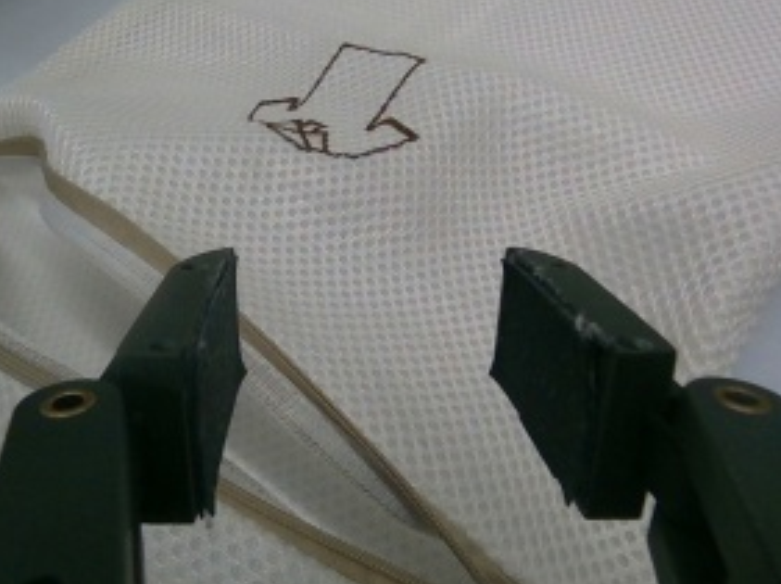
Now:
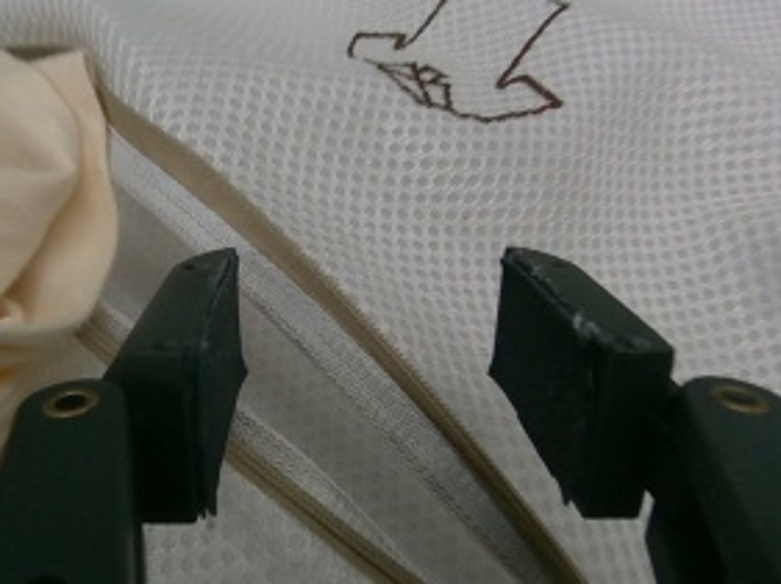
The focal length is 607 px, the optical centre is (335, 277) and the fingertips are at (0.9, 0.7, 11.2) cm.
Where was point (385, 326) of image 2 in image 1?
[278, 333]
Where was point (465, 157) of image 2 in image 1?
[338, 188]
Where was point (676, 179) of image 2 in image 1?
[523, 187]
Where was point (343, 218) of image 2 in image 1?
[239, 247]
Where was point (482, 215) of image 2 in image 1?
[356, 232]
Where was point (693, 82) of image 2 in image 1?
[528, 107]
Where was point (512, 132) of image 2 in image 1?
[376, 163]
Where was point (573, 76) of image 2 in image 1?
[427, 114]
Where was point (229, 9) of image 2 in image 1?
[149, 96]
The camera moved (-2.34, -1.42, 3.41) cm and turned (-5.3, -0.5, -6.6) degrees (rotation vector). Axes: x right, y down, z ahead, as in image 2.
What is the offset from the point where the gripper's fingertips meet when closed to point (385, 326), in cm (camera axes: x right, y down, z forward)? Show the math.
In image 1: (278, 333)
Lens distortion: small
With the camera's turn undone = (278, 333) rotated by (5.3, 0.5, 6.6) degrees = (281, 270)
Shift in x = 281 - 385 = -104 px
Pixels from centre = 281 - 335 = -54 px
Depth = (focal length * move right - pixels from centre * move ahead) / shift = (607 * (-2.34) - (-54) * 3.41) / (-104) = (-1420.38 - (-184.14)) / (-104) = -1236.24 / (-104) = 11.9 cm
Right of the camera = (x - centre x) * depth / focal length = (385 - 335) * 11.9 / 607 = 1.0 cm
Down from the camera = (y - centre y) * depth / focal length = (326 - 277) * 11.9 / 607 = 1.0 cm
Offset = (right, down, depth) - fingertips = (1.0, 1.0, 11.9) - (0.9, 0.7, 11.2) = (0.1, 0.3, 0.7) cm
If I closed now, would that point be between the fingertips? maybe
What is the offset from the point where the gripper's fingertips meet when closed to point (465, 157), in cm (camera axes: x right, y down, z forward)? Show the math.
In image 1: (338, 188)
Lens distortion: small
With the camera's turn undone = (338, 188) rotated by (5.3, 0.5, 6.6) degrees = (357, 131)
Shift in x = 357 - 465 = -108 px
Pixels from centre = 357 - 335 = 22 px
Depth = (focal length * move right - pixels from centre * move ahead) / shift = (607 * (-2.34) - 22 * 3.41) / (-108) = (-1420.38 - 75.02) / (-108) = -1495.4 / (-108) = 13.8 cm
Right of the camera = (x - centre x) * depth / focal length = (465 - 335) * 13.8 / 607 = 3.0 cm
Down from the camera = (y - centre y) * depth / focal length = (157 - 277) * 13.8 / 607 = -2.7 cm
Offset = (right, down, depth) - fingertips = (3.0, -2.7, 13.8) - (0.9, 0.7, 11.2) = (2.1, -3.4, 2.6) cm
If I closed now, would that point be between the fingertips? no
